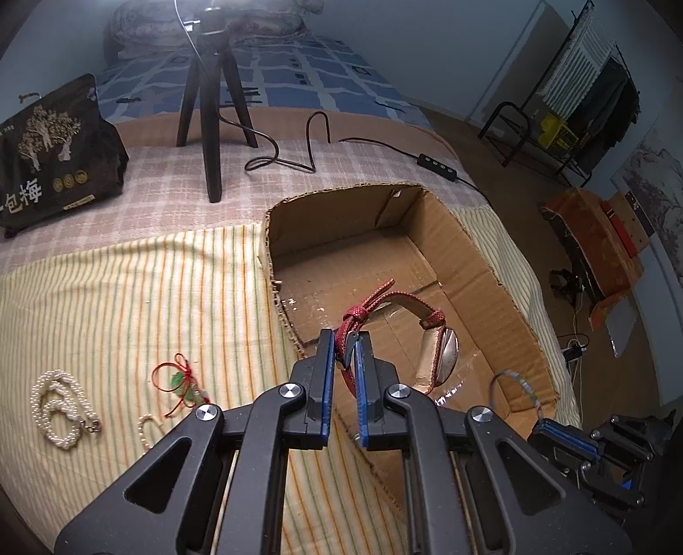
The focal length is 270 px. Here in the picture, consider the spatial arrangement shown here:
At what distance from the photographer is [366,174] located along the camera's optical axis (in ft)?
1.111

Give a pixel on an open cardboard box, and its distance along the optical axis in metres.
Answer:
(485,274), 0.222 metres

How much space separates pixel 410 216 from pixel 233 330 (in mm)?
205

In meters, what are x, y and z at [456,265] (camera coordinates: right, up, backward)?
(0.112, 0.012, -0.247)

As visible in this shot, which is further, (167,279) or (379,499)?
(167,279)

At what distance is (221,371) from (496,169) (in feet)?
5.623

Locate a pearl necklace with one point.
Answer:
(57,405)

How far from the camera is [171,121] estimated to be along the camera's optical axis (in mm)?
303

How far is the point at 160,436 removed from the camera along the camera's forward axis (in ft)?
0.444

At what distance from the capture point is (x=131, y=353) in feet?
0.514

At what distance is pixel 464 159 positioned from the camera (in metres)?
1.254

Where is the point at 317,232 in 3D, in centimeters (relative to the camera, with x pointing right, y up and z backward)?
(-2.1, 3.9, -23.2)

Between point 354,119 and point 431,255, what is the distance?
30.8 cm

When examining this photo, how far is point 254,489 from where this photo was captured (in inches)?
1.65

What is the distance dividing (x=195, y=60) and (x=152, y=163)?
0.143 m

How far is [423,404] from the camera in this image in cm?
7.1

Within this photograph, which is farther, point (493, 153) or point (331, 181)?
point (493, 153)

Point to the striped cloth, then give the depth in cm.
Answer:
[122, 300], 17.1 cm

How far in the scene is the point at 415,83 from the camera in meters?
1.377

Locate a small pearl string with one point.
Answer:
[145, 426]

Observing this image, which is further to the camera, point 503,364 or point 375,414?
point 503,364

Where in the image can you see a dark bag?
(49, 155)

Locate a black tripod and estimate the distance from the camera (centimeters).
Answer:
[210, 108], 20.0 centimeters
